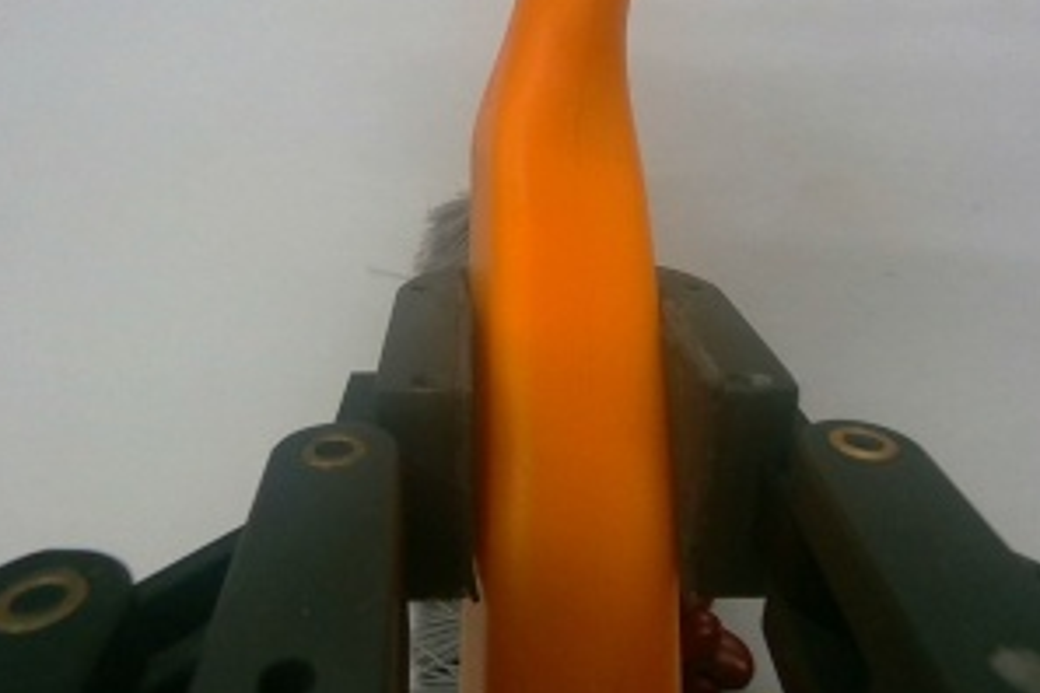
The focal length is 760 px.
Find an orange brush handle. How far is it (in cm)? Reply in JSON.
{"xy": [572, 645], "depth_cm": 8.0}
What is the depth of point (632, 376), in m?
0.089
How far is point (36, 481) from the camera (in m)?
0.180
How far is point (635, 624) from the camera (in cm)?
8.1
